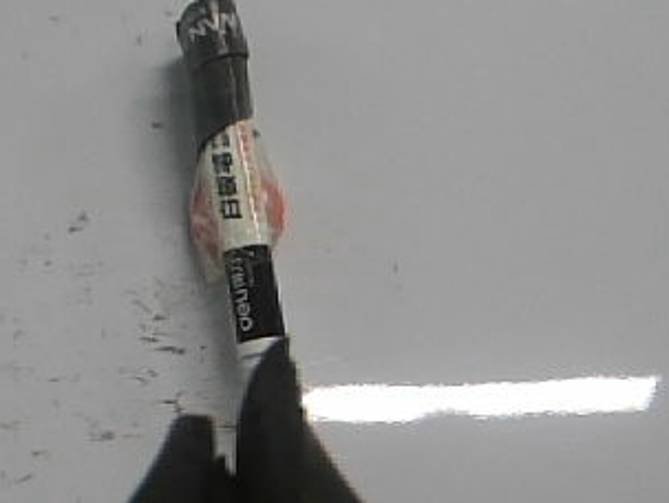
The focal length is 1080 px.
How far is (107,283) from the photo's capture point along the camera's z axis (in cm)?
33.7

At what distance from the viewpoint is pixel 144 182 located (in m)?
0.345

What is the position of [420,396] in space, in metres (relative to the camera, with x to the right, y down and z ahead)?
(0.026, 0.045, 0.339)

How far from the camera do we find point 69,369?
1.083 ft

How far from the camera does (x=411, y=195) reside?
1.156 ft

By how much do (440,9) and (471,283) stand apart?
93 millimetres

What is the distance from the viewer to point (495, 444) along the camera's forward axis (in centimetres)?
33.9

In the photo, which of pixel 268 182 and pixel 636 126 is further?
pixel 636 126

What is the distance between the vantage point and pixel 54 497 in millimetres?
322

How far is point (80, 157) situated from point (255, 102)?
6.0 cm

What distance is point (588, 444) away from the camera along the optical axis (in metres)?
0.341

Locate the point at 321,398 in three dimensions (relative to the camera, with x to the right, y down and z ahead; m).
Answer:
(-0.004, 0.046, 0.336)

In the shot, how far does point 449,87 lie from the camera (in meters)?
0.361

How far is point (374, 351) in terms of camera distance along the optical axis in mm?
341

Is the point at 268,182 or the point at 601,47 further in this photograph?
the point at 601,47

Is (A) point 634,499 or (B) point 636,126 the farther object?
(B) point 636,126

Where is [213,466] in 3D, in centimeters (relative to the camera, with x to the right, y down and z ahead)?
(-1.3, 2.3, 11.4)

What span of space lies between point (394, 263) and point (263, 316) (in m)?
0.054

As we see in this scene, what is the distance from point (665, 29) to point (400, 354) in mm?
141

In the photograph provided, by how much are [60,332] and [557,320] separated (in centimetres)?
15.6

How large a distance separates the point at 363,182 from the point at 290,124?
0.030 meters
